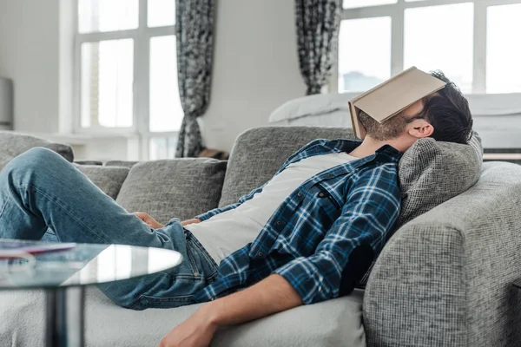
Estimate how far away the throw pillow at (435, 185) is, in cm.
121.2
